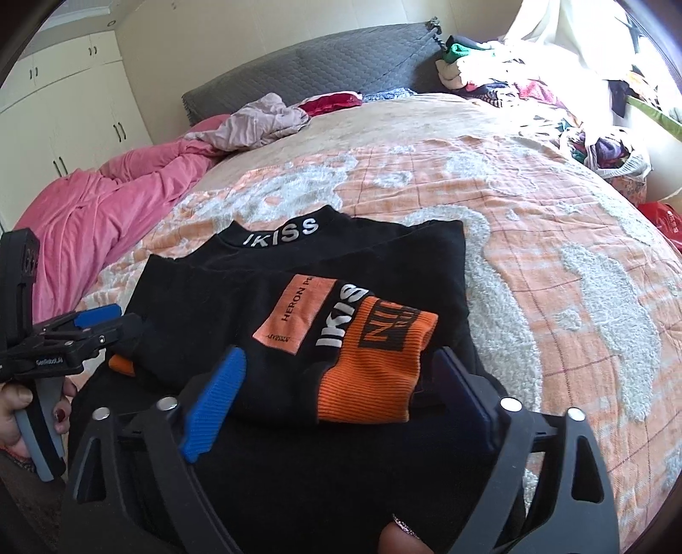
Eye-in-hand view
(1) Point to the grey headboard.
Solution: (x=324, y=73)
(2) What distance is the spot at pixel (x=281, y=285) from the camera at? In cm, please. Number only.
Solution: 22.0
